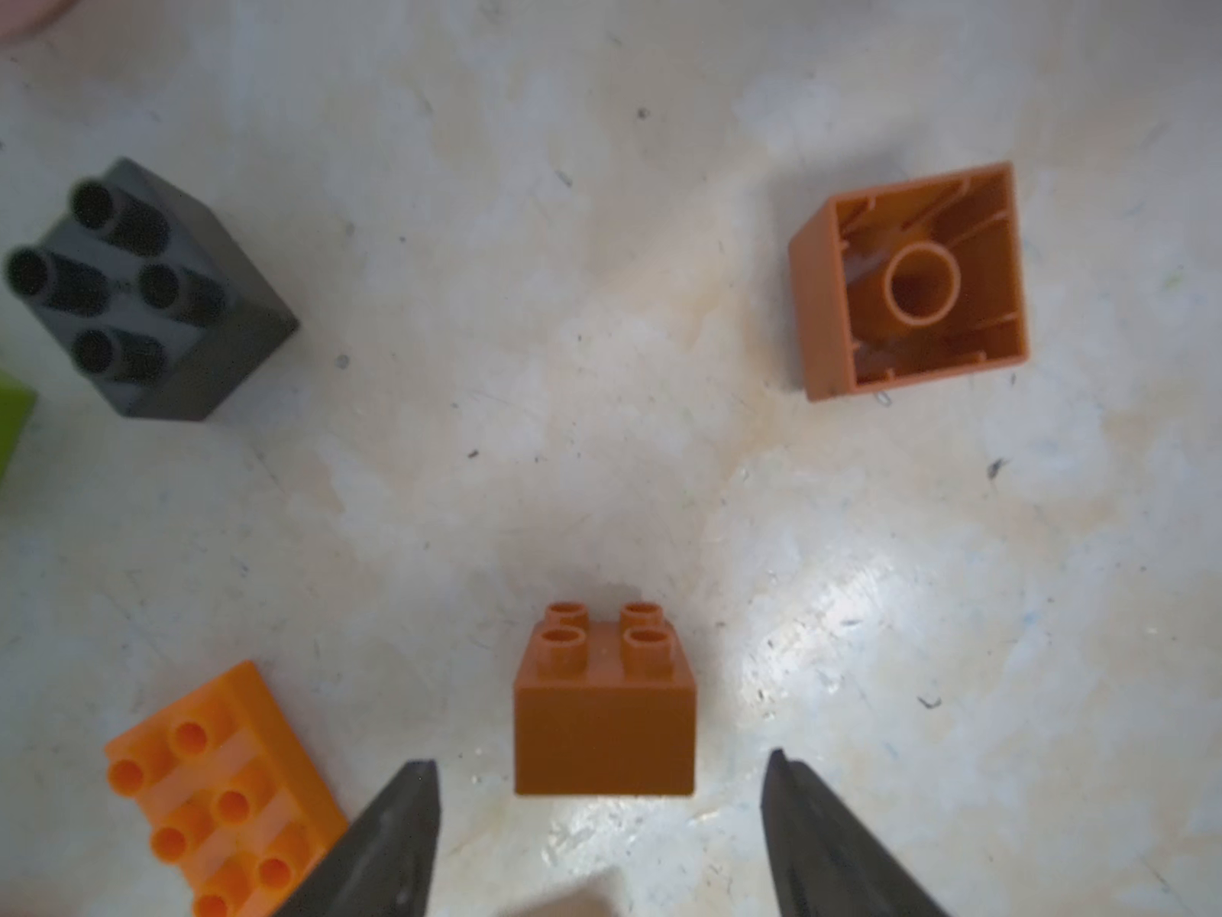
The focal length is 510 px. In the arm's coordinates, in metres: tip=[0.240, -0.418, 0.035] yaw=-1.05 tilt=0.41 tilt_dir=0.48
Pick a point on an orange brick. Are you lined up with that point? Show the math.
Orange brick: pixel (221, 794)
Going straight down, the gripper lands at: (588, 724)
Gap right in the picture ≈ -0.075 m
Gap up in the picture ≈ -0.009 m
Picture right, in the arm's axes = (cos(yaw), sin(yaw)) = (cos(-1.05), sin(-1.05)) = (0.498, -0.867)
Picture up, in the arm's axes = (-sin(yaw), cos(yaw)) = (0.867, 0.498)
Move = gap right · picture right + gap up · picture up = -0.075 · (0.498, -0.867) + (-0.009) · (0.867, 0.498) = (-0.045, 0.061) m
Goal = tip + move = (0.240, -0.418) + (-0.045, 0.061) = (0.195, -0.357) m
Length of the move = √((-0.045)² + 0.061²) = 0.076 m
Lined up (within 0.02 m)? 0.076 ≥ 0.02, so no
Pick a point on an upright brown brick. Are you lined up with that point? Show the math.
Upright brown brick: pixel (605, 715)
Going straight down, the gripper lands at: (588, 724)
Gap right in the picture ≈ 0.002 m
Gap up in the picture ≈ 0.017 m
Picture right, in the arm's axes = (cos(yaw), sin(yaw)) = (cos(-1.05), sin(-1.05)) = (0.498, -0.867)
Picture up, in the arm's axes = (-sin(yaw), cos(yaw)) = (0.867, 0.498)
Move = gap right · picture right + gap up · picture up = 0.002 · (0.498, -0.867) + 0.017 · (0.867, 0.498) = (0.016, 0.007) m
Goal = tip + move = (0.240, -0.418) + (0.016, 0.007) = (0.256, -0.411) m
Length of the move = √(0.016² + 0.007²) = 0.017 m
Lined up (within 0.02 m)? 0.017 < 0.02, so yes
